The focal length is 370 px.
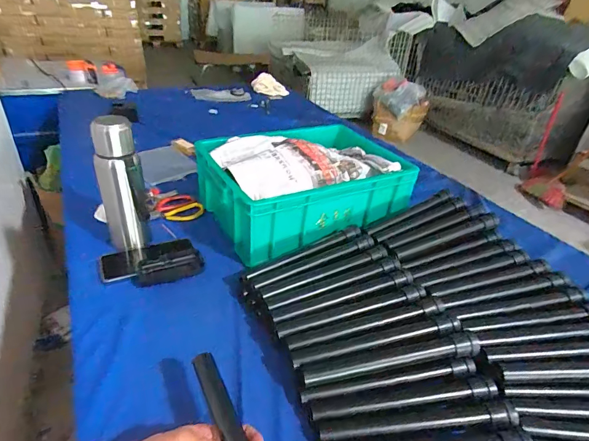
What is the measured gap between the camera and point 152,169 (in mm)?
928

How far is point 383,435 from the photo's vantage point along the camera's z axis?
0.44 meters

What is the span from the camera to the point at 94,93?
145.4cm

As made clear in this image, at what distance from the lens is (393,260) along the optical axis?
65.8 centimetres

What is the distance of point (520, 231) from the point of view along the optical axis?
83.0 centimetres

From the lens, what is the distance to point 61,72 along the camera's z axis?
5.247 ft

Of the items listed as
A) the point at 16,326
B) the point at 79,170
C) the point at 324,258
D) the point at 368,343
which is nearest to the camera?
the point at 368,343

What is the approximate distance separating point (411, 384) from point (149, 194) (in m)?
0.66

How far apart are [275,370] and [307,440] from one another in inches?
3.58

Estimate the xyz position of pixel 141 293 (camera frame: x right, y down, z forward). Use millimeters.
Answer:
(-254, 122, 623)

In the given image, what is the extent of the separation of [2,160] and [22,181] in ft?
0.29

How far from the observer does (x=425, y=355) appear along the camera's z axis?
0.50 metres

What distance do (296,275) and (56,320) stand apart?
1.16 m

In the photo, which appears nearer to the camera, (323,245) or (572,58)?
(323,245)

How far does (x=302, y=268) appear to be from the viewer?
0.64m

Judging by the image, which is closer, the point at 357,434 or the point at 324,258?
the point at 357,434

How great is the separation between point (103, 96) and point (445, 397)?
150.1 centimetres

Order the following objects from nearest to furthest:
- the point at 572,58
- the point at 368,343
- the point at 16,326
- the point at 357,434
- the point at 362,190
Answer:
the point at 357,434, the point at 368,343, the point at 362,190, the point at 16,326, the point at 572,58

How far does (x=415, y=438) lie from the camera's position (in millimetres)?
435

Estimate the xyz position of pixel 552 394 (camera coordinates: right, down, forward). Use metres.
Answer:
(0.337, 0.228, 0.489)

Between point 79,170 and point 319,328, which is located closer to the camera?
point 319,328

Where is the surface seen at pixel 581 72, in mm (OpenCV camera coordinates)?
(1699, -878, 2212)

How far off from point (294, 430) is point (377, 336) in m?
0.17
